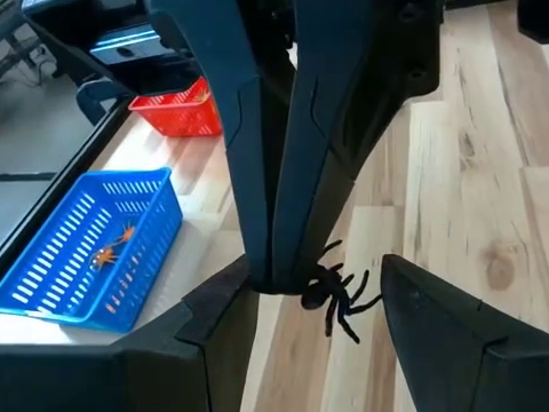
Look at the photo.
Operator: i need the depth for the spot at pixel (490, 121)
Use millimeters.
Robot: 341 mm
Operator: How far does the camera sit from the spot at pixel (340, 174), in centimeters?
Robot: 9.3 cm
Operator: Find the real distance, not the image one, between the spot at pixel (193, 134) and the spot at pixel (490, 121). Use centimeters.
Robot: 33.4 cm
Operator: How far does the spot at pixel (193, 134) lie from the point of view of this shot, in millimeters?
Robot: 474 mm
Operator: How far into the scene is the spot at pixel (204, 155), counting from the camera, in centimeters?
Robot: 44.7 cm
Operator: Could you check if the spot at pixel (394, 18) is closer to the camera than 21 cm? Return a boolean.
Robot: true
